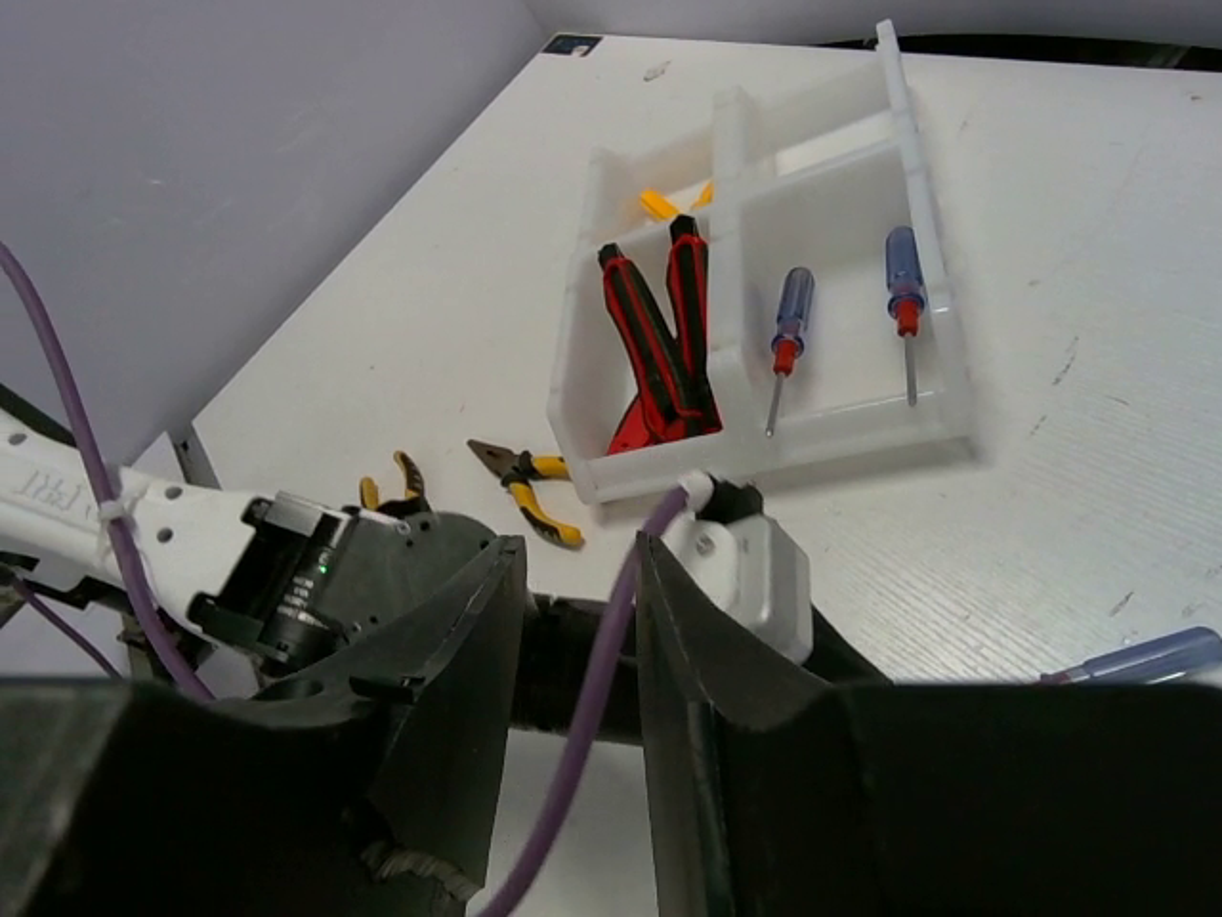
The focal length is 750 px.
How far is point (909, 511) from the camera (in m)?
0.410
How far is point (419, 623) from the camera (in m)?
0.099
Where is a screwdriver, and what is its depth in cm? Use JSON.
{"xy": [799, 281], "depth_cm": 51.1}
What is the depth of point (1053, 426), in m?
0.394
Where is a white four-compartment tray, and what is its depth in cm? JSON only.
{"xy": [816, 172], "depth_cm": 45.9}
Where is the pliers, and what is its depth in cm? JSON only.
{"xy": [510, 467], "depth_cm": 57.4}
